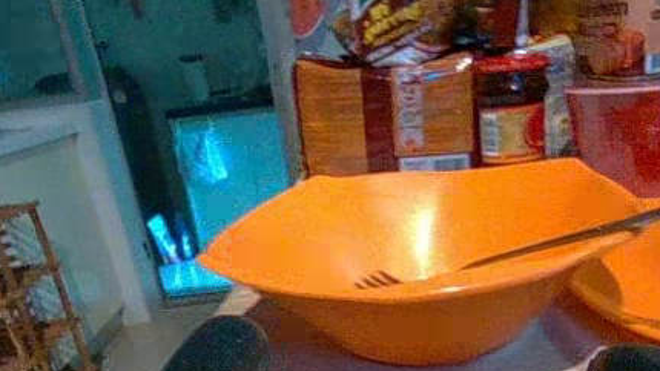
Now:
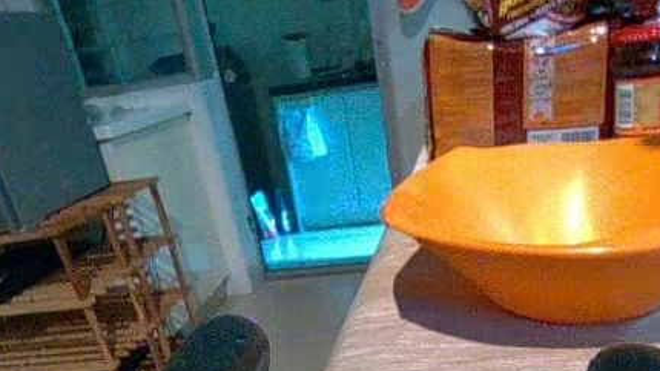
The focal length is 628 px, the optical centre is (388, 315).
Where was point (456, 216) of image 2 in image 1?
[302, 252]
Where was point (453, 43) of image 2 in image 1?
[321, 69]
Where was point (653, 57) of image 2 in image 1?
[513, 87]
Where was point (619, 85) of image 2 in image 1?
[483, 113]
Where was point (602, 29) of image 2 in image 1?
[467, 59]
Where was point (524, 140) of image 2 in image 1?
[396, 167]
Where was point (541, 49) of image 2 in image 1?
[407, 77]
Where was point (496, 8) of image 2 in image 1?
[362, 35]
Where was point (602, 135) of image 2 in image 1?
[471, 163]
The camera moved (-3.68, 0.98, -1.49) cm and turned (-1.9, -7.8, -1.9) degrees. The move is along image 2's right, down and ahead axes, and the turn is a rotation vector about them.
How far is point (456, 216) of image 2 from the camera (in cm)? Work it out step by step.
Match in image 1: (302, 252)
Lens distortion: small
Without the rotation = (302, 252) rotated by (1.9, 7.8, 1.9) degrees = (390, 230)
Shift in x = 390 - 456 = -66 px
Pixels from centre = 390 - 388 = 2 px
Depth = (focal length · move right - pixels from centre · move ahead) / shift = (628 · (-3.68) - 2 · (-1.49)) / (-66) = (-2311.04 - (-2.98)) / (-66) = -2308.06 / (-66) = 35.0 cm
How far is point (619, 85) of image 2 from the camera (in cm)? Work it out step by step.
Match in image 1: (483, 113)
Lens distortion: small
Without the rotation = (483, 113) rotated by (1.9, 7.8, 1.9) degrees = (582, 88)
Shift in x = 582 - 619 = -37 px
Pixels from centre = 582 - 388 = 194 px
Depth = (focal length · move right - pixels from centre · move ahead) / shift = (628 · (-3.68) - 194 · (-1.49)) / (-37) = (-2311.04 - (-289.06)) / (-37) = -2021.98 / (-37) = 54.6 cm
